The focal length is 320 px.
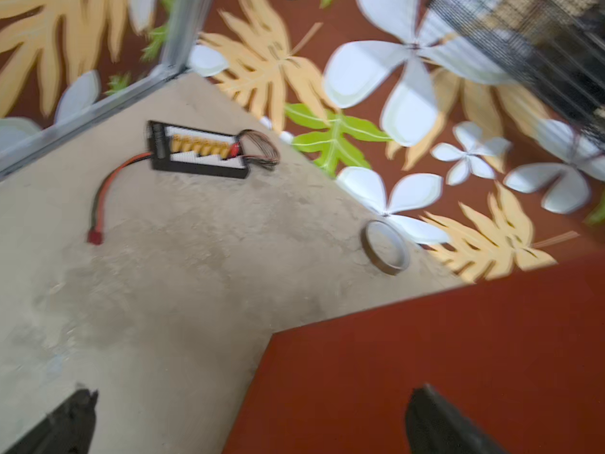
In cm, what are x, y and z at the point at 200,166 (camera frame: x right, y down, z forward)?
(-13.7, -7.5, 41.4)

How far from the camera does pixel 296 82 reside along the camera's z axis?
54.9cm

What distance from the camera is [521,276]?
184mm

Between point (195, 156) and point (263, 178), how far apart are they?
0.373 feet

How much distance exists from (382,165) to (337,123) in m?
0.105

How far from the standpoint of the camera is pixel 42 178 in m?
0.300

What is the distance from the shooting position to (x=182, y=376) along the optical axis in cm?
28.4

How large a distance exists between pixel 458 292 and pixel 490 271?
520 millimetres

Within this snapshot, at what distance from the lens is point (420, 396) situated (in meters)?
0.097

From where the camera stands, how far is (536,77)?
0.350 metres

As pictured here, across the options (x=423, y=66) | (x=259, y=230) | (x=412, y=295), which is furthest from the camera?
(x=412, y=295)

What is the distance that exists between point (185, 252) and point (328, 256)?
0.210 m

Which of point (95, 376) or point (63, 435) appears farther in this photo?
point (95, 376)

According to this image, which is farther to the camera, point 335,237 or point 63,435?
point 335,237

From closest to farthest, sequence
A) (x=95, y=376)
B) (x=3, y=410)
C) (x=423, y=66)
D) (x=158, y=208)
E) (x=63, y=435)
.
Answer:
(x=63, y=435)
(x=3, y=410)
(x=95, y=376)
(x=158, y=208)
(x=423, y=66)

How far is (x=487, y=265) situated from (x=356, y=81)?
0.401m

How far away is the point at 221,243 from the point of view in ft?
1.265

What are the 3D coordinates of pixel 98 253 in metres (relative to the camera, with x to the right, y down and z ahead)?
(-0.203, 0.025, 0.296)

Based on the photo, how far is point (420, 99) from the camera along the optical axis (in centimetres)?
51.5

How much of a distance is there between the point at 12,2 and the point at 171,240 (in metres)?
0.245

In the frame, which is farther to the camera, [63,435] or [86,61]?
[86,61]

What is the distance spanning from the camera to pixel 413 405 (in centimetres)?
10.0

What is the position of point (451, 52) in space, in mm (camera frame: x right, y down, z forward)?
(197, -223, 470)
